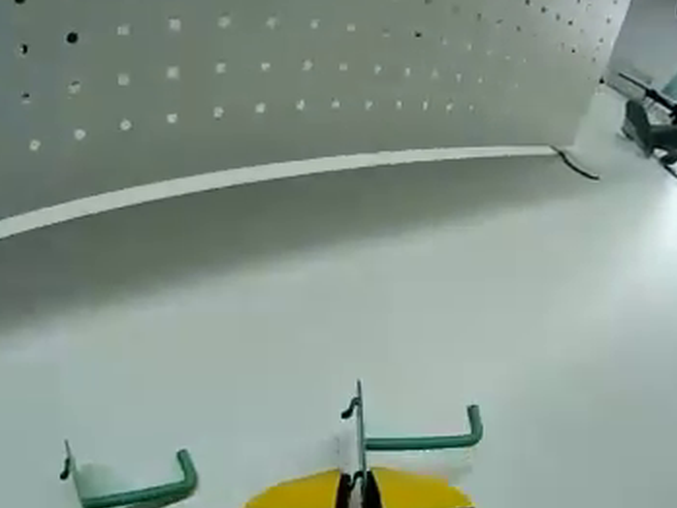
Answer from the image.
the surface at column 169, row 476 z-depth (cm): 11.4
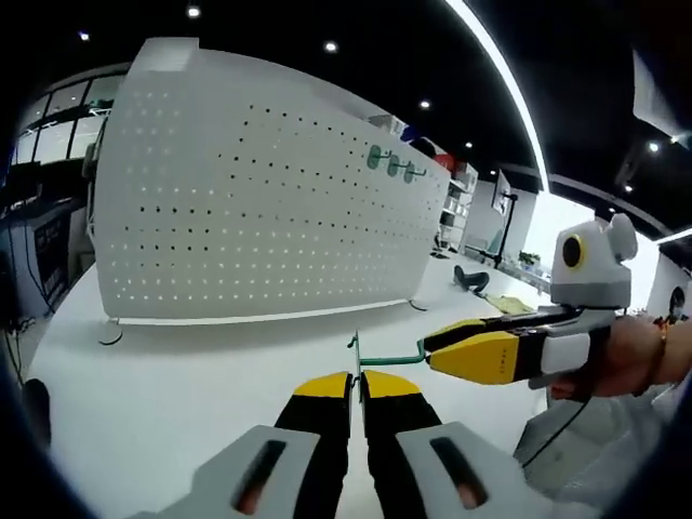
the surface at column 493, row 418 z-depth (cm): 23.4
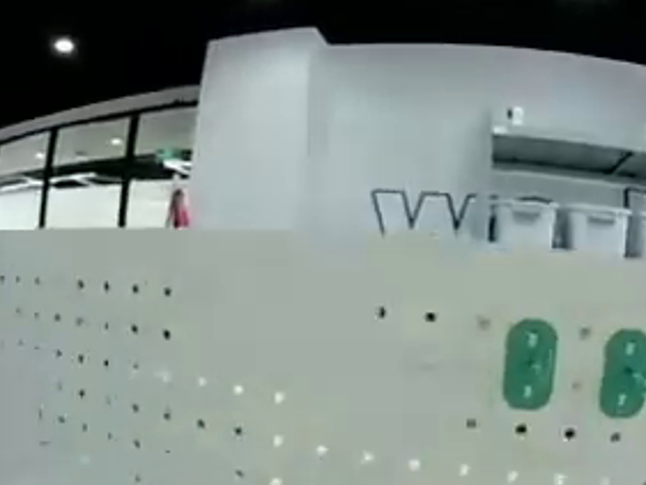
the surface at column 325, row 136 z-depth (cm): 289.0
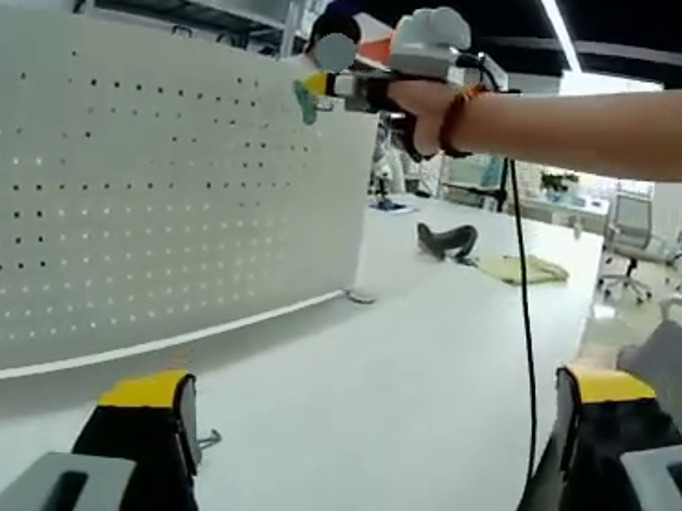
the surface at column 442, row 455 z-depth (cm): 34.1
